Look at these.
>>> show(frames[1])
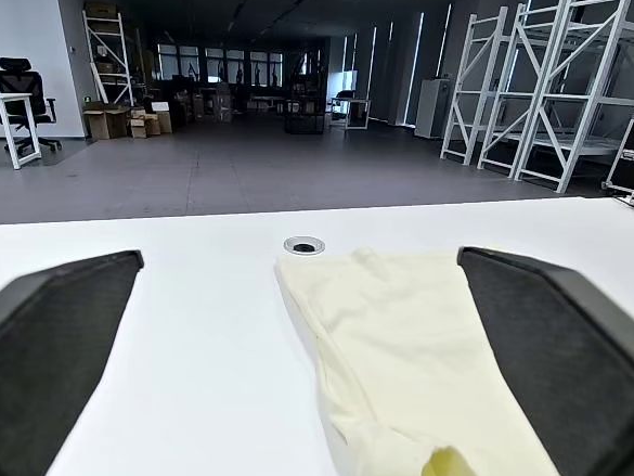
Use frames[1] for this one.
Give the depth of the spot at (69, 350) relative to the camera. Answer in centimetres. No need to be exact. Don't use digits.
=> Seven centimetres
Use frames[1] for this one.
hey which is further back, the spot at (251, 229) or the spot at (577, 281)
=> The spot at (251, 229)
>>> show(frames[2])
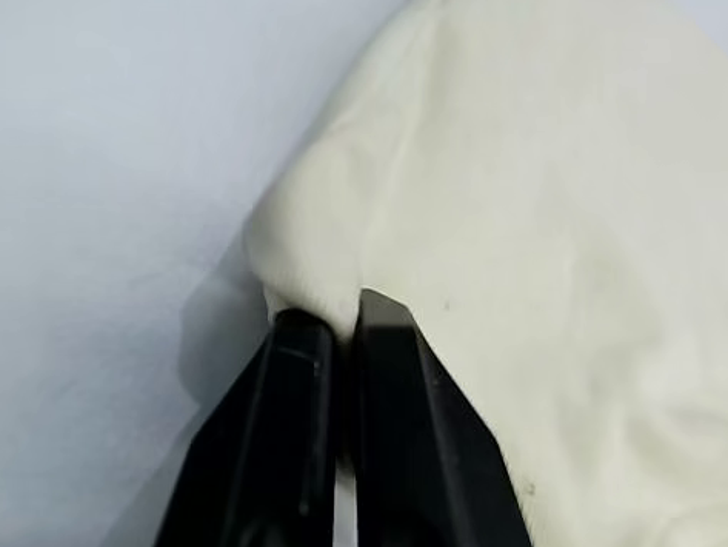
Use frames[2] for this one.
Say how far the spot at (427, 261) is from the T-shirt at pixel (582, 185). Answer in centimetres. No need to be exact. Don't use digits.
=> Six centimetres
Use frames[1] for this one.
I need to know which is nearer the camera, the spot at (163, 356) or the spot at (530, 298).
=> The spot at (530, 298)
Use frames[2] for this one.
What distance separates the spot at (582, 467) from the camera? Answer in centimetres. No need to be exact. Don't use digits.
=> Eleven centimetres
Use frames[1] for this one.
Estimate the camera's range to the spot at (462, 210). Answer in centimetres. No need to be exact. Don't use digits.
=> Sixty-nine centimetres
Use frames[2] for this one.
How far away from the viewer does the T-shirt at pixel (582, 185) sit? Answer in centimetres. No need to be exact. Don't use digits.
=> Fifteen centimetres
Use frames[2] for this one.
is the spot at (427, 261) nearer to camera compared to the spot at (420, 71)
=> Yes
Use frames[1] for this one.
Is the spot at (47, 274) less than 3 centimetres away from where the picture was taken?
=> No
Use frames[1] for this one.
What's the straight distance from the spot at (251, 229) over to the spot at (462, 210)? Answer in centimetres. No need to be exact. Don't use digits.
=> Forty-four centimetres
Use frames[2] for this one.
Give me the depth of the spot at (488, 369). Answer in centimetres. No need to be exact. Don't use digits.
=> Eleven centimetres
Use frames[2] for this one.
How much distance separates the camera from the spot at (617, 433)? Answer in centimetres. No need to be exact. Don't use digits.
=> Twelve centimetres
